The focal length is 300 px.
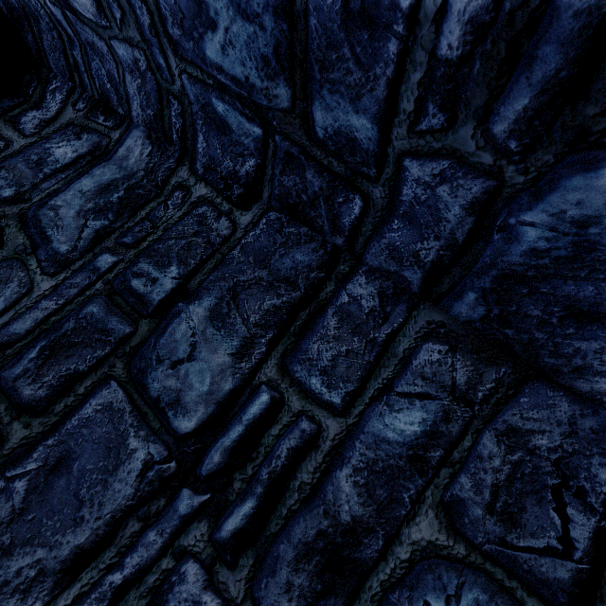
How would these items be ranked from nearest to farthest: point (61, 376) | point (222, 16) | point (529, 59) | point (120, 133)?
point (529, 59) < point (222, 16) < point (61, 376) < point (120, 133)

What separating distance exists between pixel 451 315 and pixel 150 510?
1530 millimetres

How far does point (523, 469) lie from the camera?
1.24 metres

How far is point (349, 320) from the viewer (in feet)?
5.04

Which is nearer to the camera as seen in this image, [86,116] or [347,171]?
[347,171]

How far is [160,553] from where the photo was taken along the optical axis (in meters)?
1.16

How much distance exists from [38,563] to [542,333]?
2.15 metres

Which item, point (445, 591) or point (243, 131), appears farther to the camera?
point (243, 131)

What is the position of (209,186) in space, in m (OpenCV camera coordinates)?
(-0.58, -0.72, 1.87)

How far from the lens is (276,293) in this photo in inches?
64.0

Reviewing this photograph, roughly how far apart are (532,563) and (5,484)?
2.11 metres

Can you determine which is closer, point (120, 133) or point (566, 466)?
point (566, 466)

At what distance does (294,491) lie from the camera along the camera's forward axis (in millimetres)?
1229

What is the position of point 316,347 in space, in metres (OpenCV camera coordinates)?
(0.07, 0.22, 1.49)

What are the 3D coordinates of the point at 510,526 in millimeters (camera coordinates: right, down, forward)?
(793, 855, 1156)

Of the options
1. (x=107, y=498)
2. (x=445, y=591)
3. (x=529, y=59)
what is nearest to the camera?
(x=529, y=59)

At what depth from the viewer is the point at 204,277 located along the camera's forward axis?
5.52 ft

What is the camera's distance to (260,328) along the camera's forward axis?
154 cm

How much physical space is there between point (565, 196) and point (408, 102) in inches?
21.1

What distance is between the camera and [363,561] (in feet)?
3.69

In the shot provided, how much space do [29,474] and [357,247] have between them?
177 cm

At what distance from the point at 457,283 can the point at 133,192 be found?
2.00 meters

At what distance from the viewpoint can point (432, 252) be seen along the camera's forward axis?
4.32 feet
